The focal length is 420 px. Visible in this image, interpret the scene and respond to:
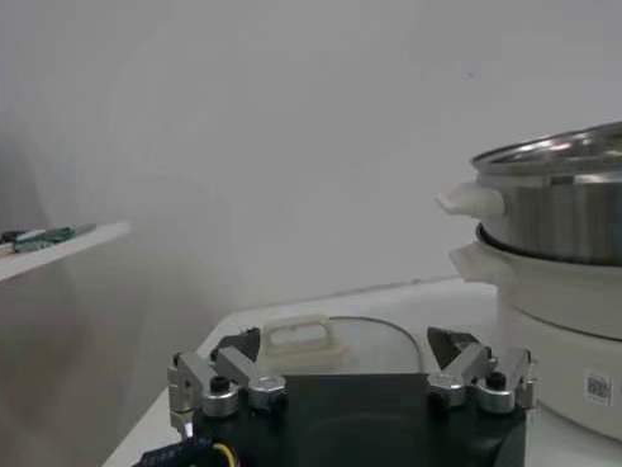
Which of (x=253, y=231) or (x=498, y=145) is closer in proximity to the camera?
(x=498, y=145)

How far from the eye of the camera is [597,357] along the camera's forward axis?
29.0 cm

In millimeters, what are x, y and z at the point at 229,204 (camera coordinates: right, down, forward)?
(-142, -50, 737)

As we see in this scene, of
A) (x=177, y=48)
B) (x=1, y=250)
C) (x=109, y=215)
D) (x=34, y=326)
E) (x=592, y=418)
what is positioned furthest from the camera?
(x=34, y=326)

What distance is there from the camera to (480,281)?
0.353 m

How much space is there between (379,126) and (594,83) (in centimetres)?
32.6

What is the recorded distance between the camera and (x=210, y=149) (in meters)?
0.719

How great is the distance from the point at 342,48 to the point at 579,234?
493mm

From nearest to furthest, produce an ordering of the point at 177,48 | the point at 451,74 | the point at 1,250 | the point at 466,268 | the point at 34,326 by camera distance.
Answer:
the point at 466,268 < the point at 1,250 < the point at 451,74 < the point at 177,48 < the point at 34,326

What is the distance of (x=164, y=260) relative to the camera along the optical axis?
2.555ft

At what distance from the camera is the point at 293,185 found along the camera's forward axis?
714 millimetres

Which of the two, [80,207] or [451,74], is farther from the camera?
[80,207]

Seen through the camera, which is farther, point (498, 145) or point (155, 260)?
point (155, 260)

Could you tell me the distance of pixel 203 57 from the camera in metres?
0.684

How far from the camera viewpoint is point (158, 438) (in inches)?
17.40

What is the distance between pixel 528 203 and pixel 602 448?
192mm

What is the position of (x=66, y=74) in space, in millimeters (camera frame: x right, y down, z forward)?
(-418, -272, 721)

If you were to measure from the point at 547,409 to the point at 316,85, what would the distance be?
0.541 meters

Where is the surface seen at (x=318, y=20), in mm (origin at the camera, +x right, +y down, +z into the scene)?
(12, -330, 648)

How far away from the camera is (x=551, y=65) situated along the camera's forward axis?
613mm

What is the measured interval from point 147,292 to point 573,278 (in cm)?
71.8

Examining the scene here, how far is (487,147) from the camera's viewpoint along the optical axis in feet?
2.148

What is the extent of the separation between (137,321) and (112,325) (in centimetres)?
5.5
